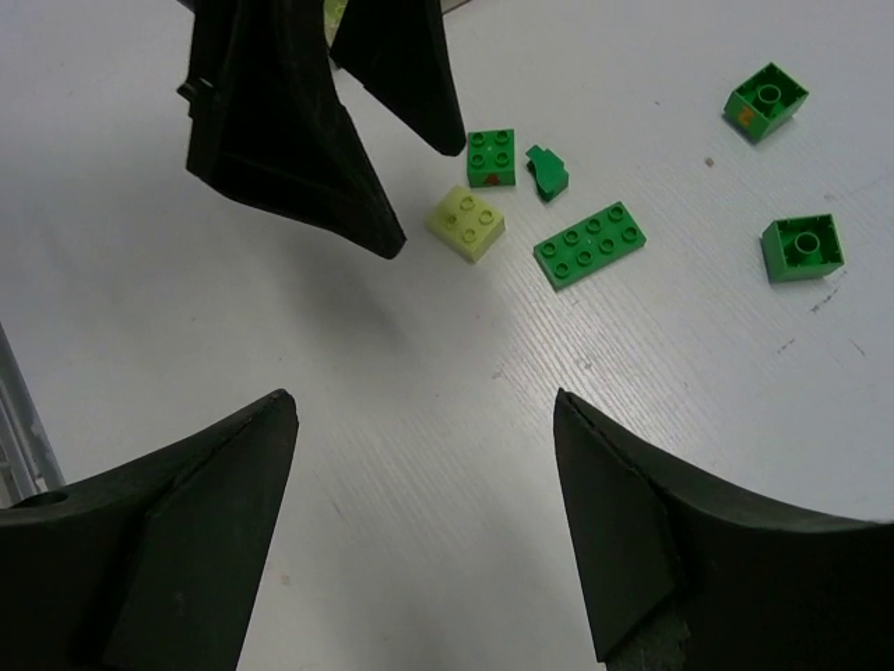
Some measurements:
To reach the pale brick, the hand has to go right.
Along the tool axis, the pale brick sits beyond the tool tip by 20 cm.
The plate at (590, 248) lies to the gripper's right.
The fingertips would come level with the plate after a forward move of 18 cm.
